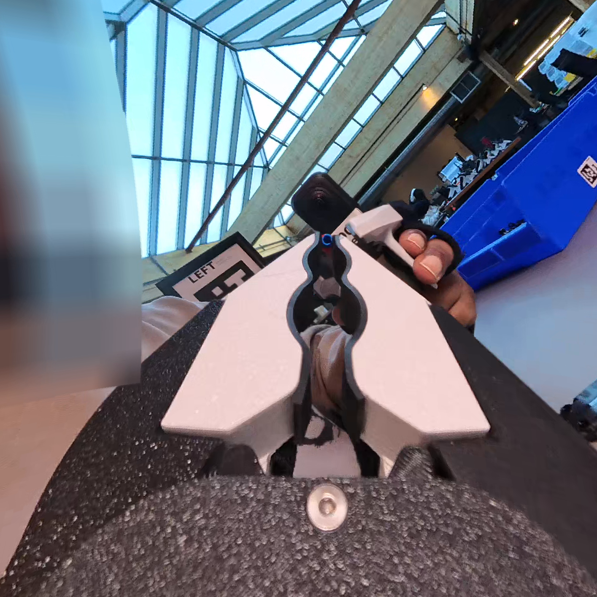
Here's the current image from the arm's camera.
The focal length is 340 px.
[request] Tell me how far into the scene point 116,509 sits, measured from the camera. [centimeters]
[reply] 5.9
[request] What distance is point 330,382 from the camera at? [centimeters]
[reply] 41.8
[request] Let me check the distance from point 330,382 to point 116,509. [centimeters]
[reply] 37.2
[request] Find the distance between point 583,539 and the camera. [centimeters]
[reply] 4.9
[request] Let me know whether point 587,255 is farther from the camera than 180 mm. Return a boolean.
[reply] true
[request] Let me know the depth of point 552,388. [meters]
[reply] 0.206
